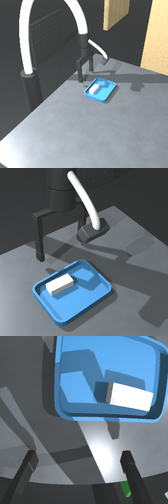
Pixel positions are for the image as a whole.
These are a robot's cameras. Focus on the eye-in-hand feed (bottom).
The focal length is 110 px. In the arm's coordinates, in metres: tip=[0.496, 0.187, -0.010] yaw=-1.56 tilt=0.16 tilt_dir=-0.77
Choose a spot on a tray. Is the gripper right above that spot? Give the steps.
Tray: at (103, 364)
Spot straight below the gripper: (77, 448)
Error right in the picture ≈ 0.032 m
Error up in the picture ≈ 0.108 m
Picture right, in the arm's axes = (cos(yaw), sin(yaw)) = (cos(-1.56), sin(-1.56)) = (0.011, -1.000)
Picture up, in the arm's axes = (-sin(yaw), cos(yaw)) = (1.000, 0.011)
Move = error right × picture right + error up × picture up = 0.032 × (0.011, -1.000) + 0.108 × (1.000, 0.011) = (0.108, -0.031) m
New position = tip + move = (0.496, 0.187) + (0.108, -0.031) = (0.604, 0.156) m
Distance to move = √(0.108² + (-0.031)²) = 0.112 m
Lined up (within 0.02 m)? 0.112 ≥ 0.02, so no
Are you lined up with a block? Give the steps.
Block: at (128, 397)
Spot straight below the gripper: (77, 448)
Error right in the picture ≈ 0.057 m
Error up in the picture ≈ 0.073 m
Picture right, in the arm's axes = (cos(yaw), sin(yaw)) = (cos(-1.56), sin(-1.56)) = (0.011, -1.000)
Picture up, in the arm's axes = (-sin(yaw), cos(yaw)) = (1.000, 0.011)
Move = error right × picture right + error up × picture up = 0.057 × (0.011, -1.000) + 0.073 × (1.000, 0.011) = (0.074, -0.056) m
New position = tip + move = (0.496, 0.187) + (0.074, -0.056) = (0.570, 0.131) m
Distance to move = √(0.074² + (-0.056)²) = 0.093 m
Lined up (within 0.02 m)? 0.093 ≥ 0.02, so no
